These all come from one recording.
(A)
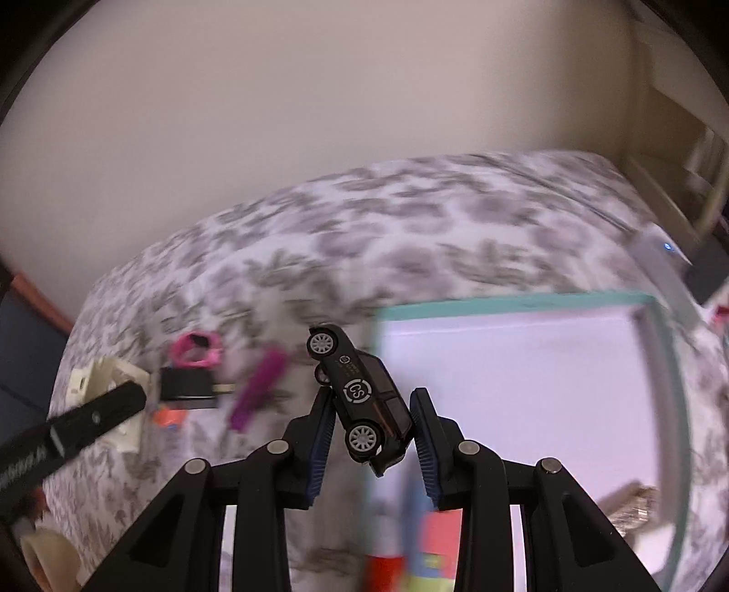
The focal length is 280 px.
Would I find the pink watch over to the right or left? left
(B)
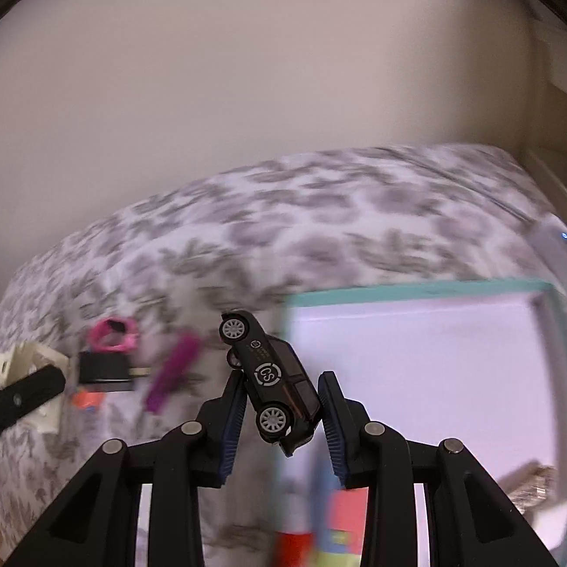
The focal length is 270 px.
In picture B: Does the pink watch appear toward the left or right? left
